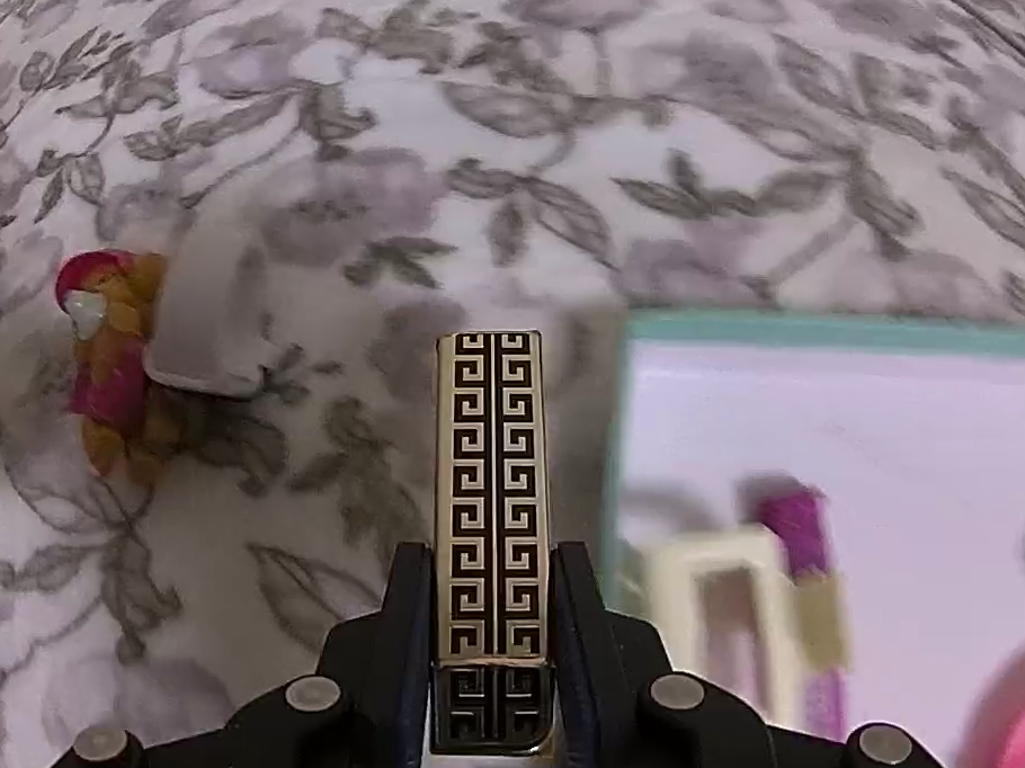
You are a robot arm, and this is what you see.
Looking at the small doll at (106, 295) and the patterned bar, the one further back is the small doll.
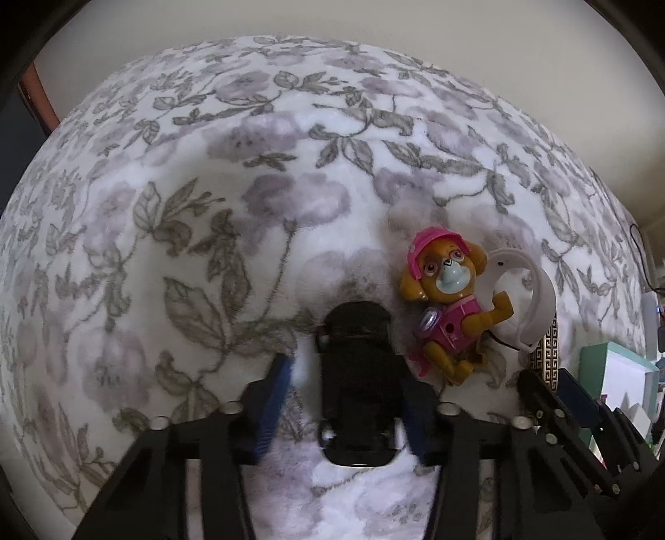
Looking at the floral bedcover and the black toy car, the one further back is the floral bedcover.
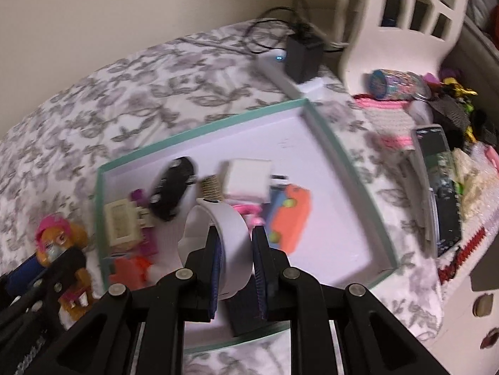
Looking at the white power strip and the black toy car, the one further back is the white power strip.
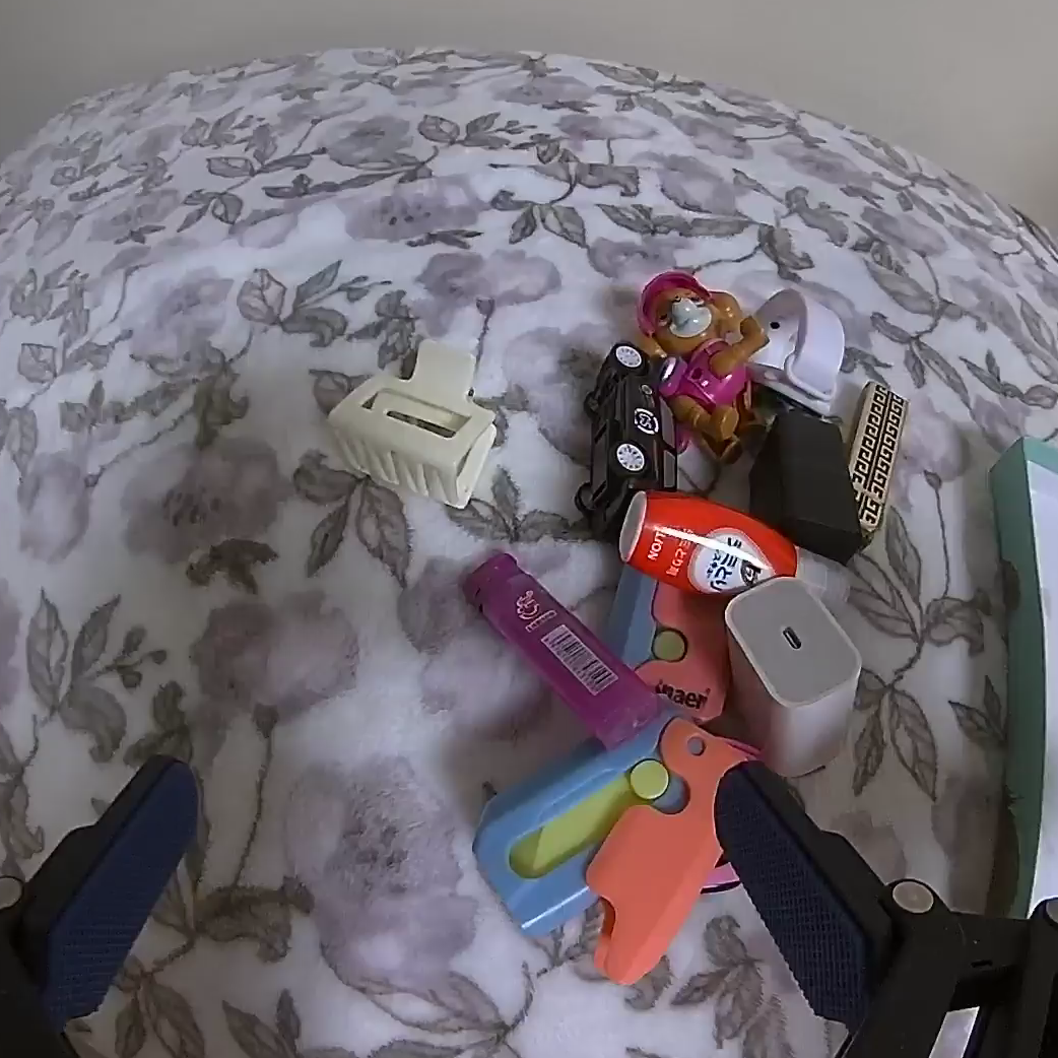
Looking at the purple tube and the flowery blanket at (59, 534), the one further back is the flowery blanket.
